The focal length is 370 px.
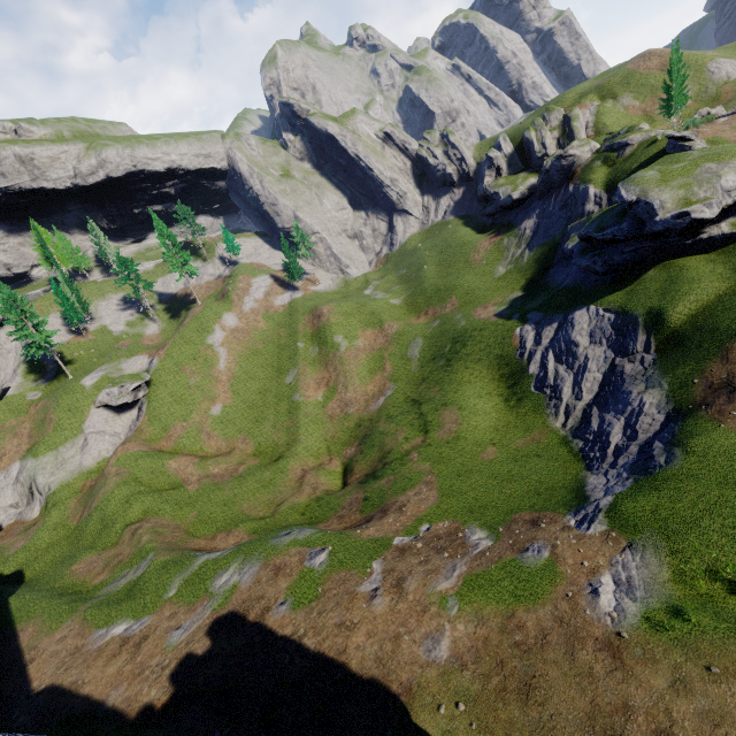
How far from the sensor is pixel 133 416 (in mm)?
52312

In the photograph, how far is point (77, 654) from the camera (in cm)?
2331

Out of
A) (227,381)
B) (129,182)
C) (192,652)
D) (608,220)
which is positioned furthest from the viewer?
(129,182)

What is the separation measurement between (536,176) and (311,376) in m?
47.5

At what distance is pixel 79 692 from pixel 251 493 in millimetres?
19775

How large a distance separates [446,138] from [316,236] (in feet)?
104

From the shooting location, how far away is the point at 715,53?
6231 cm

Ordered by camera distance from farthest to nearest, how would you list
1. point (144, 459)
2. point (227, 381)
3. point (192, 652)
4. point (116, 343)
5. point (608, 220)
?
point (116, 343), point (227, 381), point (144, 459), point (608, 220), point (192, 652)

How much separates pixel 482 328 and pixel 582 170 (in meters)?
25.9

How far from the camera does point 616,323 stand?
31.4m

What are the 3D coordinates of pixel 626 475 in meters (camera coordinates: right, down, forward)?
(15.55, 6.48, 22.17)

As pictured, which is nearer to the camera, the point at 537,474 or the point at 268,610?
the point at 268,610

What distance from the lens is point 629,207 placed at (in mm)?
31172

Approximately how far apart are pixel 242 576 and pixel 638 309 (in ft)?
119

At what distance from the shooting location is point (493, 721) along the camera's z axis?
45.3 feet

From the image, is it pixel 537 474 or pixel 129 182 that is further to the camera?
pixel 129 182

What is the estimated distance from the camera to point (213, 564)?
27.0 m

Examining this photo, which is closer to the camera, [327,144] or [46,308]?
[46,308]

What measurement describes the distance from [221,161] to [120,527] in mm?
74325

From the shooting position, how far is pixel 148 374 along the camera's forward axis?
56.0m

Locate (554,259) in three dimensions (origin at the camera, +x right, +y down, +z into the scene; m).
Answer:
(23.88, -13.89, 47.03)

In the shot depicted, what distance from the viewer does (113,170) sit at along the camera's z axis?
69.4 metres

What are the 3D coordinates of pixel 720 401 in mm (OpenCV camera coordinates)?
(20997, 2021, 21922)
